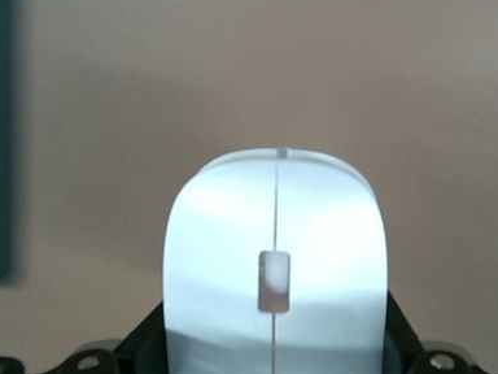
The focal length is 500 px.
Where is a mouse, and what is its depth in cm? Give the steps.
Location: (276, 256)
Opposite edges: (164, 296), (385, 296)
Size in the image = 385 − 164 = 221 px
Real size ≈ 5.5 cm
Distance = focal length × real size / size in the image = 500 × 5.5 / 221 = 12.4 cm
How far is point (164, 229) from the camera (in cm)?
30.2
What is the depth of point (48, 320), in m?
0.32
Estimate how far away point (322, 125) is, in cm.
28.6
